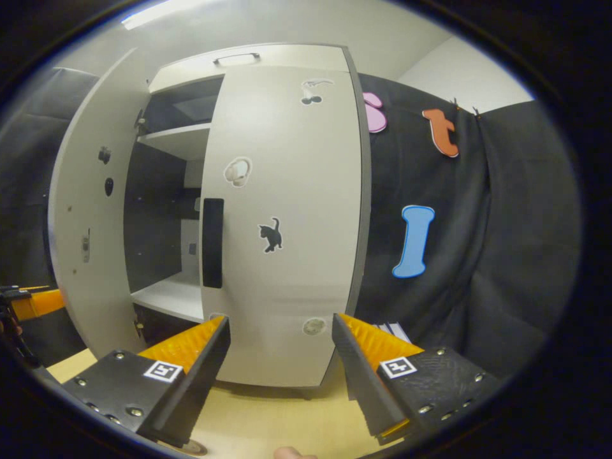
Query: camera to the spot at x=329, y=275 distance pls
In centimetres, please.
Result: about 32.8 centimetres
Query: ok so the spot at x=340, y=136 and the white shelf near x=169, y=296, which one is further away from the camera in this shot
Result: the white shelf near x=169, y=296
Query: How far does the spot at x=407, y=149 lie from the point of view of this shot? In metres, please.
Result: about 0.626 metres
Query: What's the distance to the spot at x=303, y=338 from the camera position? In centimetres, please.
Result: about 33.9 centimetres
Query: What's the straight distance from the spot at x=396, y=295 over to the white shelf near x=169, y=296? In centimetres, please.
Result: about 76.1 centimetres
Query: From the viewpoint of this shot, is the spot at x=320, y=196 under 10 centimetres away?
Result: no
